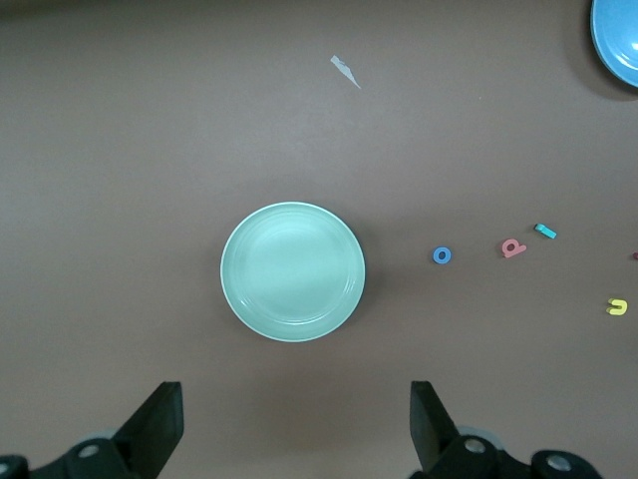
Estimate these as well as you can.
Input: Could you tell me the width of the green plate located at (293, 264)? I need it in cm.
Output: About 19.7 cm
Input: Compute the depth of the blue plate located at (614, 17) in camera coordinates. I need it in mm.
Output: About 493 mm
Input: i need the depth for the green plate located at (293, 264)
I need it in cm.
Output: About 54.8 cm
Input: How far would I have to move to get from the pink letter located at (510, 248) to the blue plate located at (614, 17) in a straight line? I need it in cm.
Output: About 32.0 cm
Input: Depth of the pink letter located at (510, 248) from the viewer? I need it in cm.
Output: About 55.3 cm
